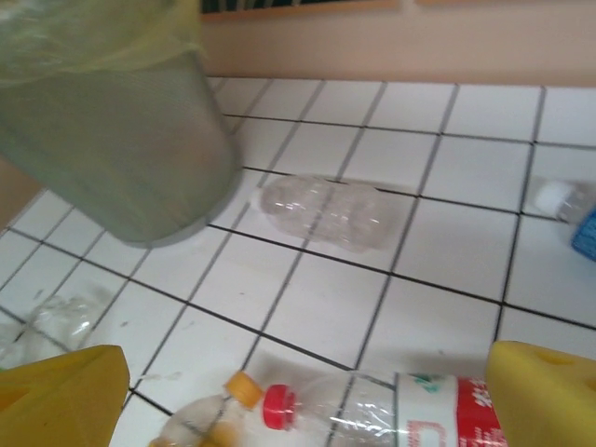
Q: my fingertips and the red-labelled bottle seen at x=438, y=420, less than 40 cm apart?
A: yes
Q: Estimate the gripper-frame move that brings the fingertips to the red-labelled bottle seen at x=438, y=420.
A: right 8.5 cm, down 13.7 cm and forward 8.2 cm
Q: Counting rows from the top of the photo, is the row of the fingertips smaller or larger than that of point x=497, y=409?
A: smaller
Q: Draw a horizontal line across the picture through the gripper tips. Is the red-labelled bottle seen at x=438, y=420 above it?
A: no
